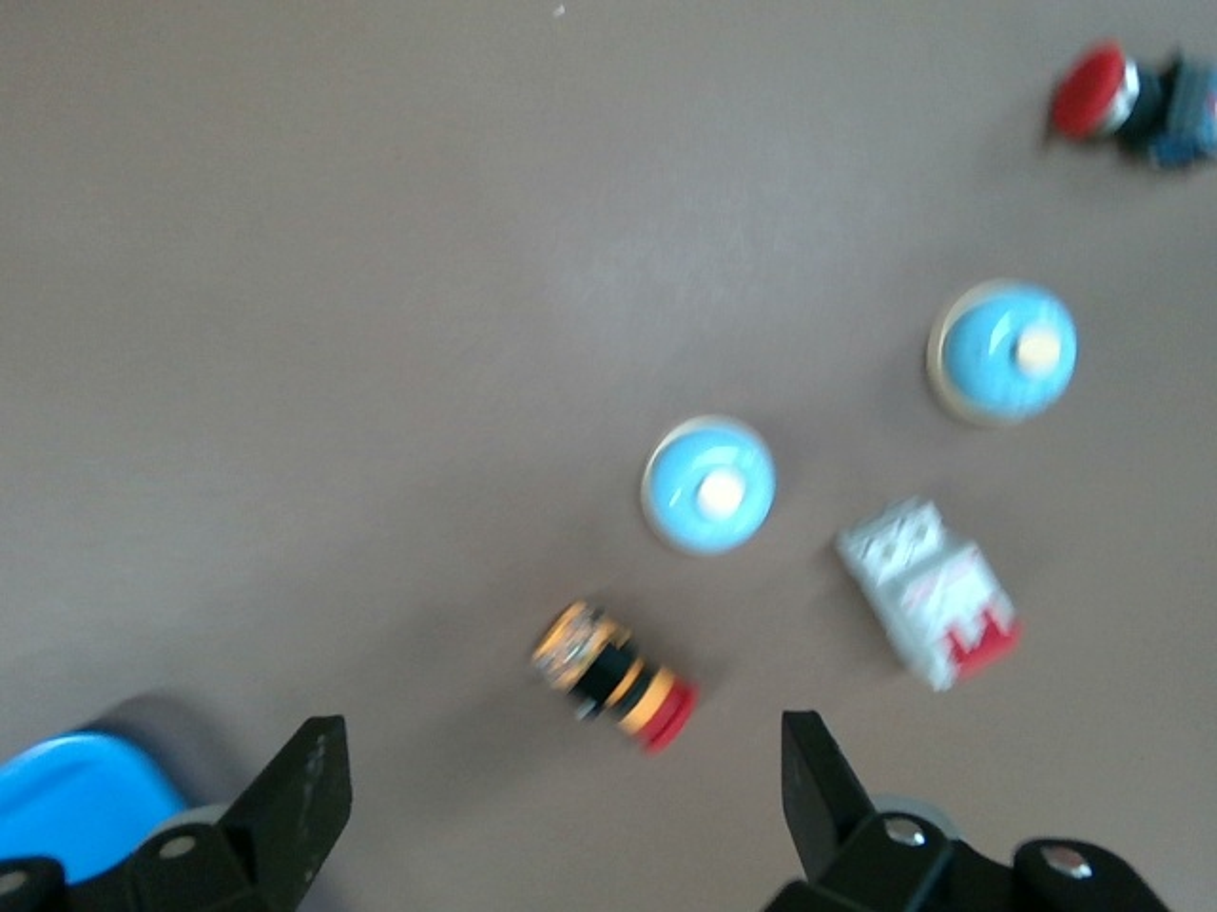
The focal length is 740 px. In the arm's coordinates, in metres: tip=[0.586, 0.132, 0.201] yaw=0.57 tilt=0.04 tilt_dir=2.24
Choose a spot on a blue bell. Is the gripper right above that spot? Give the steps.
Blue bell: at (710, 487)
Where the gripper would land: (589, 546)
Offset right in the image: about 0.056 m
Offset up in the image: about 0.033 m
Image right, in the arm's axes = (cos(yaw), sin(yaw)) = (cos(0.57), sin(0.57)) = (0.842, 0.540)
Image up, in the arm's axes = (-sin(yaw), cos(yaw)) = (-0.540, 0.842)
Move = offset right * image right + offset up * image up = 0.056 * (0.842, 0.540) + 0.033 * (-0.540, 0.842) = (0.029, 0.058) m
New position = tip + move = (0.586, 0.132) + (0.029, 0.058) = (0.615, 0.190) m
Distance to move = sqrt(0.029^2 + 0.058^2) = 0.065 m
Lined up (within 0.02 m)? 0.065 >= 0.02, so no
